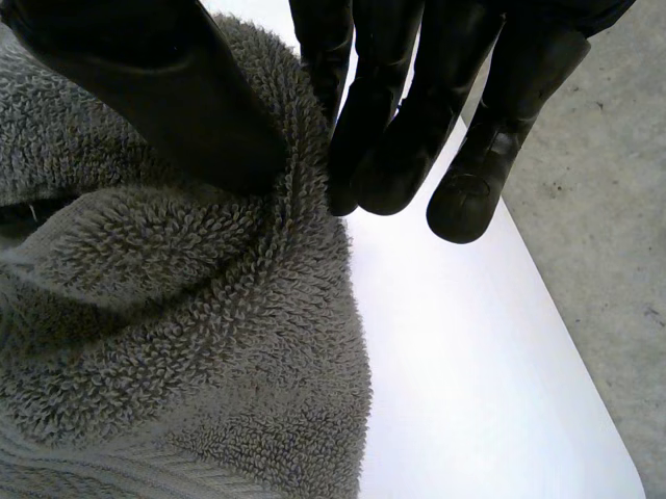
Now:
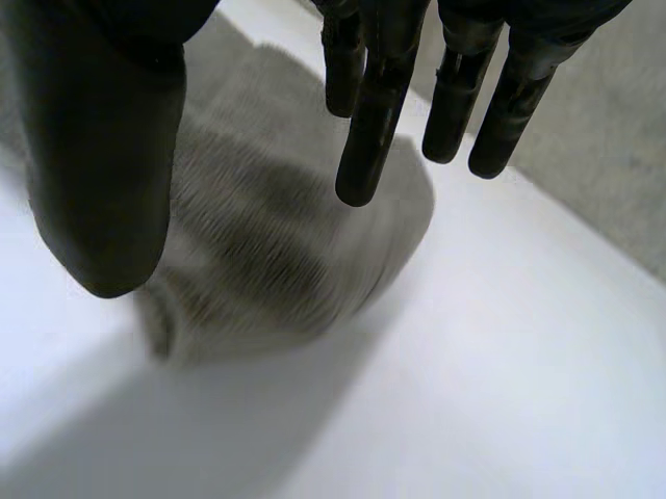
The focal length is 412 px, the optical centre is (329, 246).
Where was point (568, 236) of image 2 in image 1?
[549, 351]
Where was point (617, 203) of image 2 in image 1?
[615, 340]
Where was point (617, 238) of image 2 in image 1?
[598, 373]
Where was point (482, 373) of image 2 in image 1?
[380, 463]
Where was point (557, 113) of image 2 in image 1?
[599, 226]
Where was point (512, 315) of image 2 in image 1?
[445, 413]
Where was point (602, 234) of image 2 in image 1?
[585, 361]
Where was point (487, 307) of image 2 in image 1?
[423, 395]
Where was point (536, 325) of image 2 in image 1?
[464, 433]
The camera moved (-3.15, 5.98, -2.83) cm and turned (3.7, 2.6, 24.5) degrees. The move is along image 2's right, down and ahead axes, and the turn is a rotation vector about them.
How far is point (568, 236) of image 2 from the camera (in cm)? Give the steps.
Same point in image 1: (549, 351)
Lens distortion: small
With the camera's turn undone = (549, 351) rotated by (-3.7, -2.6, -24.5) degrees = (557, 280)
Parallax in y = 280 - 236 = 44 px
Pixels from centre = 280 - 246 = 34 px
Depth = (focal length × move down - pixels from centre × move ahead) / parallax = (412 × 5.98 - 34 × (-2.83)) / 44 = (2463.76 - (-96.22)) / 44 = 2559.98 / 44 = 58.2 cm
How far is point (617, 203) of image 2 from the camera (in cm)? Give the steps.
Same point in image 1: (615, 340)
Lens distortion: small
With the camera's turn undone = (615, 340) rotated by (-3.7, -2.6, -24.5) degrees = (609, 243)
Parallax in y = 243 - 203 = 40 px
Pixels from centre = 243 - 246 = -3 px
Depth = (focal length × move down - pixels from centre × move ahead) / parallax = (412 × 5.98 - (-3) × (-2.83)) / 40 = (2463.76 - 8.49) / 40 = 2455.27 / 40 = 61.4 cm
